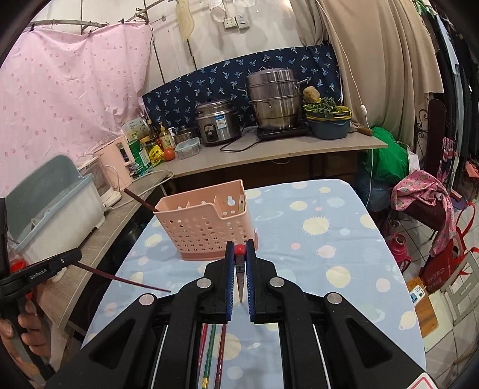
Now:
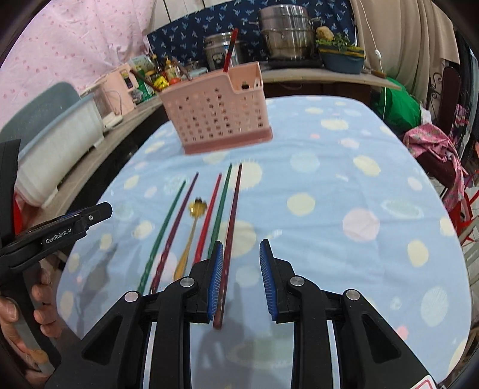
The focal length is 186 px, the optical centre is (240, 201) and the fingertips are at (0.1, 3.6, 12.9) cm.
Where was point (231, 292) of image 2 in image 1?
[224, 381]
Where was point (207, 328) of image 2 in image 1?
out of view
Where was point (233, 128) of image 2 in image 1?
[221, 245]
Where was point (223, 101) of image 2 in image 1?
[211, 226]
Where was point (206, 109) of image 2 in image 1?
[197, 230]
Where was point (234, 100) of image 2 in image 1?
[221, 224]
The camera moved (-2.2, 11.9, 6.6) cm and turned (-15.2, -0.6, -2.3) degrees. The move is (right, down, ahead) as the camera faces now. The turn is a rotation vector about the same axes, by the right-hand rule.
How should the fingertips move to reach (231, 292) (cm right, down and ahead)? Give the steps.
Same point in image 1: (224, 381)
Lens distortion: too large to triangulate
Estimated depth ~ 17.0 cm
Right of the camera ~ -0.9 cm
Down from the camera ~ 9.1 cm
From the fingertips = (right, down, depth) - fingertips = (-0.9, 9.1, 17.0) - (0.1, 3.6, 12.9) = (-1.0, 5.5, 4.1) cm
If I closed now, would that point be between the fingertips? no
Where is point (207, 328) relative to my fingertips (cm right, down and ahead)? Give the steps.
Same point in image 1: out of view, so can't triangulate
Estimated depth ~ 14.7 cm
Right of the camera ~ -3.2 cm
Down from the camera ~ 12.3 cm
From the fingertips = (right, down, depth) - fingertips = (-3.2, 12.3, 14.7) - (0.1, 3.6, 12.9) = (-3.3, 8.7, 1.8) cm
If I closed now, would that point be between the fingertips? no
